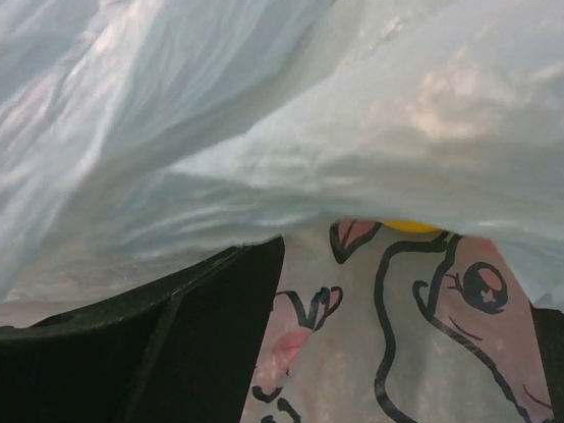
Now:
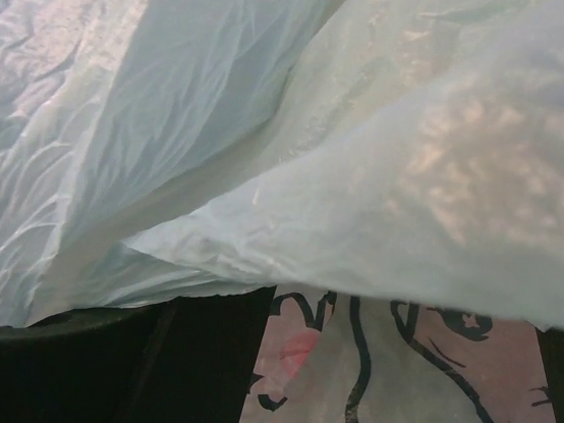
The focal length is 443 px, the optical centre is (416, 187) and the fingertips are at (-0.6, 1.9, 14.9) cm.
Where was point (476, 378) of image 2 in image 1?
[493, 349]
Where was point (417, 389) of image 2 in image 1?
[439, 362]
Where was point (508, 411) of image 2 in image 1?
[522, 374]
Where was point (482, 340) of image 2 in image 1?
[497, 313]
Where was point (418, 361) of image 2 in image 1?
[439, 337]
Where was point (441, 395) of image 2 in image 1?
[460, 366]
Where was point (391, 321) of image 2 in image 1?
[413, 303]
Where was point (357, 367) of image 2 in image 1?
[383, 346]
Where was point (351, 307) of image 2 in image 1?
[375, 292]
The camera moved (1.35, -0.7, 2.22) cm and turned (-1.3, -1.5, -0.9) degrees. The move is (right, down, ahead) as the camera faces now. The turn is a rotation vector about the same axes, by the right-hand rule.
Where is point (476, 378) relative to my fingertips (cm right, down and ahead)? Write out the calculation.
Same point in image 1: (493, 349)
Lens distortion: small
Without the rotation = (493, 349) rotated by (1.3, 1.5, 0.9) degrees = (502, 340)
Parallax in y = 340 - 378 = -38 px
Pixels from centre = 340 - 187 = 153 px
Depth = (focal length * move down - pixels from centre * move ahead) / parallax = (443 * (-0.7) - 153 * 2.22) / (-38) = (-310.1 - 339.66) / (-38) = -649.76 / (-38) = 17.1 cm
Right of the camera = (x - centre x) * depth / focal length = (476 - 416) * 17.1 / 443 = 2.3 cm
Down from the camera = (y - centre y) * depth / focal length = (378 - 187) * 17.1 / 443 = 7.4 cm
From the fingertips = (right, down, depth) - fingertips = (2.3, 7.4, 17.1) - (-0.6, 1.9, 14.9) = (2.9, 5.5, 2.2) cm
Would the fingertips close on that exact spot? no
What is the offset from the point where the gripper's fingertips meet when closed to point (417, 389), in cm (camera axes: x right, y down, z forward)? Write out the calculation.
Same point in image 1: (439, 362)
Lens distortion: small
Without the rotation = (439, 362) rotated by (1.3, 1.5, 0.9) degrees = (448, 351)
Parallax in y = 351 - 389 = -38 px
Pixels from centre = 351 - 187 = 164 px
Depth = (focal length * move down - pixels from centre * move ahead) / parallax = (443 * (-0.7) - 164 * 2.22) / (-38) = (-310.1 - 364.08) / (-38) = -674.18 / (-38) = 17.7 cm
Right of the camera = (x - centre x) * depth / focal length = (417 - 416) * 17.7 / 443 = 0.0 cm
Down from the camera = (y - centre y) * depth / focal length = (389 - 187) * 17.7 / 443 = 8.1 cm
From the fingertips = (right, down, depth) - fingertips = (0.0, 8.1, 17.7) - (-0.6, 1.9, 14.9) = (0.6, 6.2, 2.8) cm
Would the fingertips close on that exact spot? no
